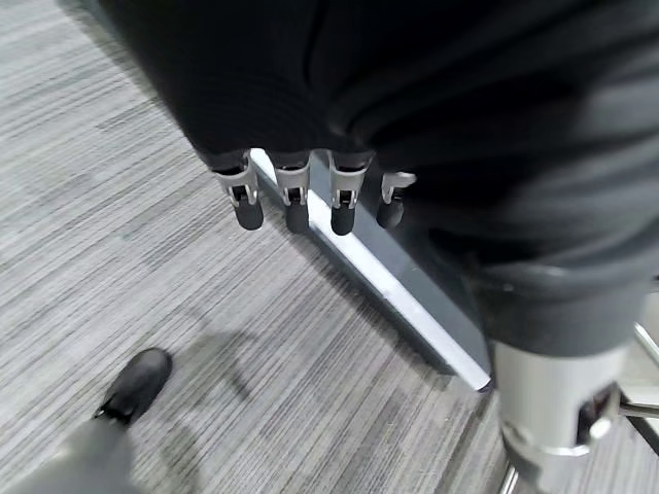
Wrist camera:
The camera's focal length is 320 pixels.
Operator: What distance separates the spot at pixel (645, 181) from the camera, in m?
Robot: approximately 0.041 m
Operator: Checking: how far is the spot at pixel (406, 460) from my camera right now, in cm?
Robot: approximately 65.9 cm
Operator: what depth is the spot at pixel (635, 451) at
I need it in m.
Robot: approximately 0.931 m
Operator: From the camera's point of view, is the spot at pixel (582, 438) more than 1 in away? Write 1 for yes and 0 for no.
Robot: 1
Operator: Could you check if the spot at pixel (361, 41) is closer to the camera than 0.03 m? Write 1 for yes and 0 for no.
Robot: 0
